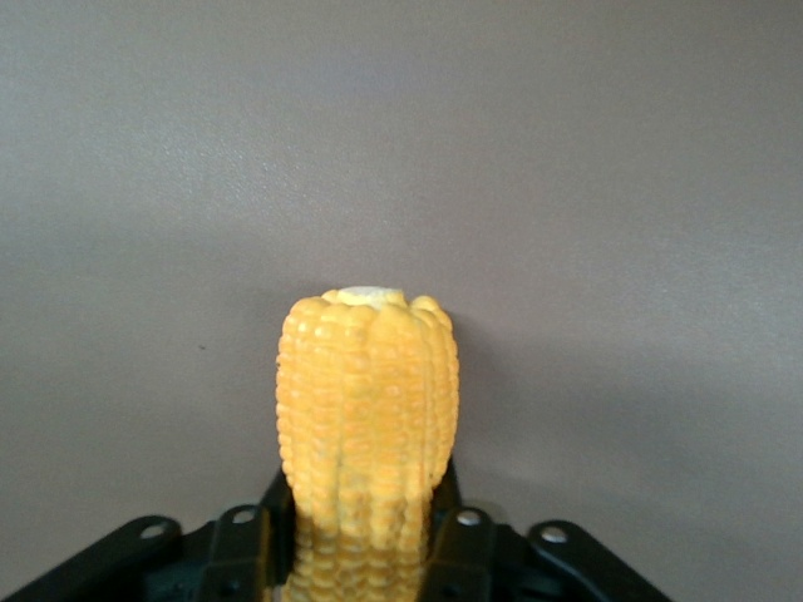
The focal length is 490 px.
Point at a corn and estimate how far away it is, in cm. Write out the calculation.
Pixel: (366, 375)
Edges: (280, 444), (452, 444)
Apparent size = 452 - 280 = 172 px
Real size ≈ 4.7 cm
Distance = focal length × real size / apparent size = 490 × 4.7 / 172 = 13.4 cm
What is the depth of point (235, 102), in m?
0.167
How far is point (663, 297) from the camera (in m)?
0.164
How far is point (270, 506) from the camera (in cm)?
12.4
